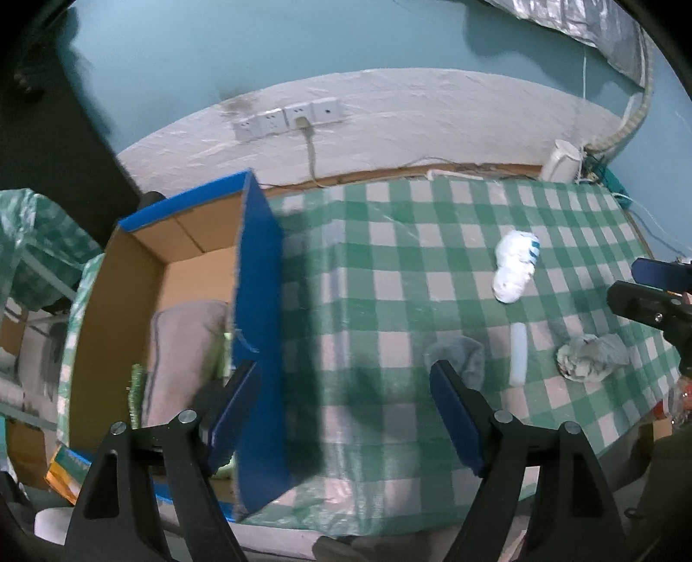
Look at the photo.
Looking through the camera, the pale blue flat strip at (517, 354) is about 22.5 cm away.
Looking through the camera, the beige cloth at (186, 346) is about 23.9 cm away.
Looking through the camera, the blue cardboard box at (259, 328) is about 20.9 cm away.
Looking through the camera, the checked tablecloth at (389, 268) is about 28.8 cm away.
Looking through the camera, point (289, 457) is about 21.1 cm away.
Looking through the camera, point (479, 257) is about 29.5 cm away.
